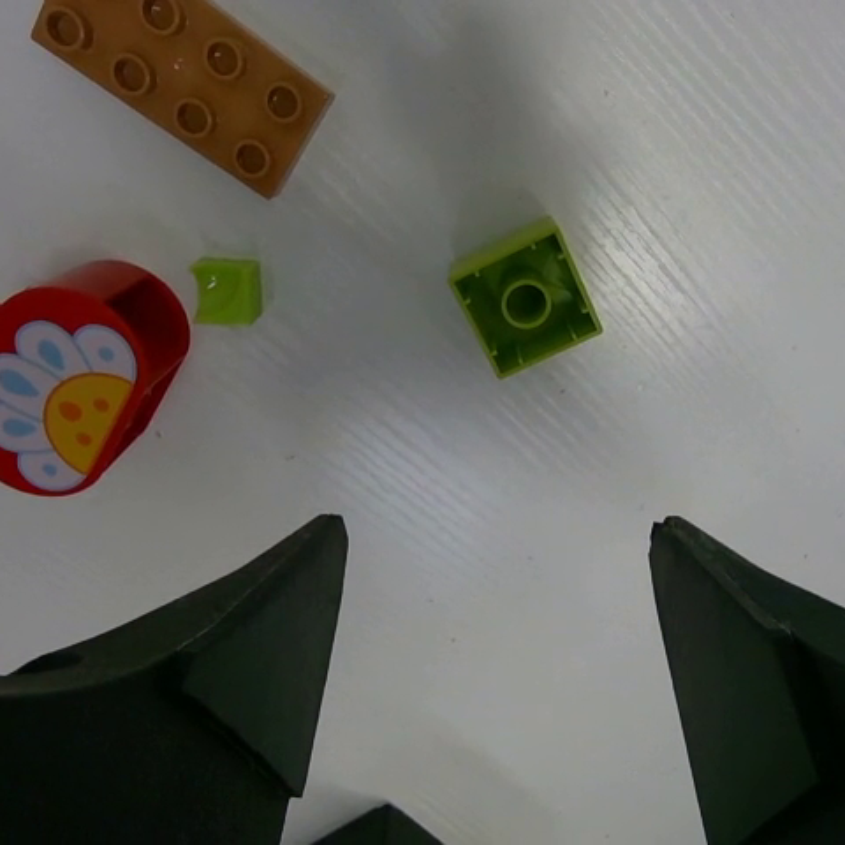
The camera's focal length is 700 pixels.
Right now, the green brick @ [521, 291] is 7 cm from the gripper tips.
